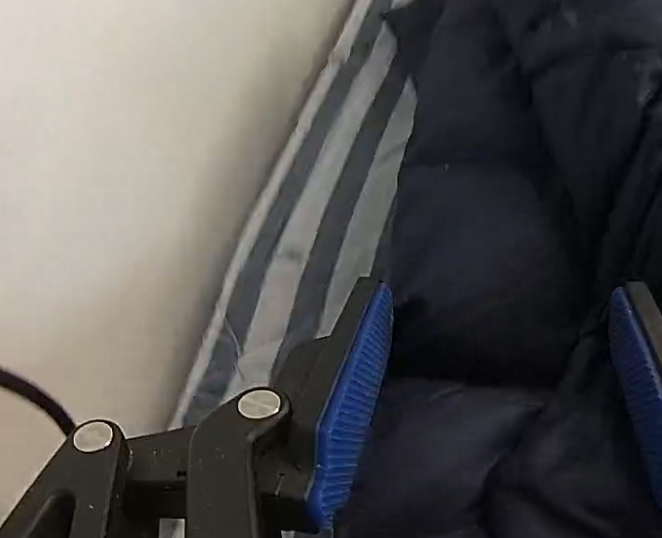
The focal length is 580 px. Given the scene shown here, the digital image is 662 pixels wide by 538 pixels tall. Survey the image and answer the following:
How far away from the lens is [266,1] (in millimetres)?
250

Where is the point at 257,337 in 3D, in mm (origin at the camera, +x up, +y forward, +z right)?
(-26, 213, -28)

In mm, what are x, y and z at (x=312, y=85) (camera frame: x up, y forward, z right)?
(95, 294, -12)

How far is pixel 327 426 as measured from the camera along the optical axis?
85mm

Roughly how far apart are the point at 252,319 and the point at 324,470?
141 millimetres

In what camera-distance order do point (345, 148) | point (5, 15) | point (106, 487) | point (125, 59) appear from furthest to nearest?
point (345, 148) > point (125, 59) > point (5, 15) > point (106, 487)

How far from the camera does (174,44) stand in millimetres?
206

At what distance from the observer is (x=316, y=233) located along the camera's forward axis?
0.229 metres

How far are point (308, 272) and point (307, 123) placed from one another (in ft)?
0.270

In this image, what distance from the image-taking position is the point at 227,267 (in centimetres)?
25.6

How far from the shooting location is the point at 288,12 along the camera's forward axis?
0.267m

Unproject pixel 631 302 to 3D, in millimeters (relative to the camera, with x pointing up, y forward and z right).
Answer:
(-8, 98, 55)

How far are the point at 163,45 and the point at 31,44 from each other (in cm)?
6.1

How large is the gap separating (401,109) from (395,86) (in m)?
0.016

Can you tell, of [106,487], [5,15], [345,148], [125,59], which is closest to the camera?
[106,487]

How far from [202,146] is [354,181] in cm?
6.5

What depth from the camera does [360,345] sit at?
0.105 meters

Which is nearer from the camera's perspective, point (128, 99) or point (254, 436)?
point (254, 436)

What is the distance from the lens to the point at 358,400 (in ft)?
0.326

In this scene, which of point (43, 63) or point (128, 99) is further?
point (128, 99)

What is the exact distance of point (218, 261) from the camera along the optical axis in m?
0.251
